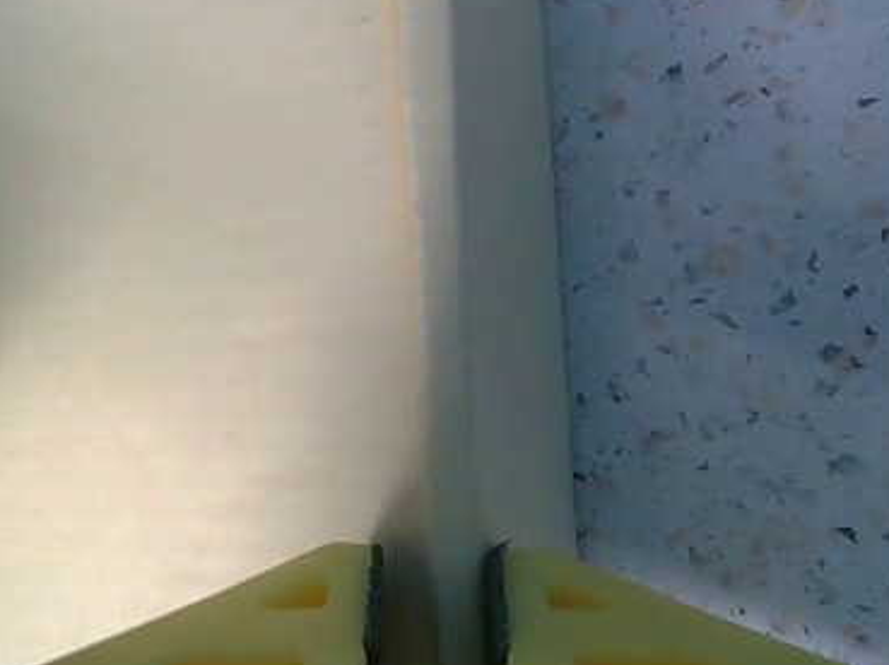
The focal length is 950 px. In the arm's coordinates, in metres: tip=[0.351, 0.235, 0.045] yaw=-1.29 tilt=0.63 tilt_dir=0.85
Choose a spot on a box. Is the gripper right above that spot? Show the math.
Box: pixel (133, 266)
Spot straight below the gripper: (436, 598)
Gap right in the picture ≈ -0.034 m
Gap up in the picture ≈ 0.033 m
Picture right, in the arm's axes = (cos(yaw), sin(yaw)) = (cos(-1.29), sin(-1.29)) = (0.277, -0.961)
Picture up, in the arm's axes = (-sin(yaw), cos(yaw)) = (0.961, 0.277)
Move = gap right · picture right + gap up · picture up = -0.034 · (0.277, -0.961) + 0.033 · (0.961, 0.277) = (0.022, 0.042) m
Target = tip + move = (0.351, 0.235) + (0.022, 0.042) = (0.373, 0.277) m
Distance to move = √(0.022² + 0.042²) = 0.047 m
Lined up (within 0.02 m)? 0.047 ≥ 0.02, so no
